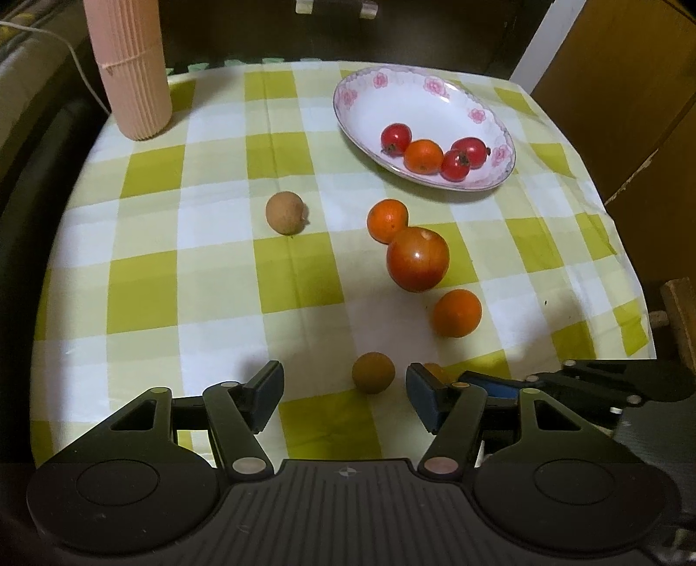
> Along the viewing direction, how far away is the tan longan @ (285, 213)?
21.2 centimetres.
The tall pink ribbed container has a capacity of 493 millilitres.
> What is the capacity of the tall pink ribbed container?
The container has a capacity of 493 millilitres.
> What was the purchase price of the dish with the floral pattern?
The price of the dish cannot be determined from the photo.
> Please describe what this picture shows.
Black gripper jaws are positioned over a checked tablecloth on which there are a large red tomato, small orange and brown round fruits, a tall pink ribbed container, and a floral-patterned dish holding small red and orange produce.
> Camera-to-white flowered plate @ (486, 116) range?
29.2 centimetres.
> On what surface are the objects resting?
A green and white checked tablecloth.
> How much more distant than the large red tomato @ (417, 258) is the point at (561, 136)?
13.9 centimetres.
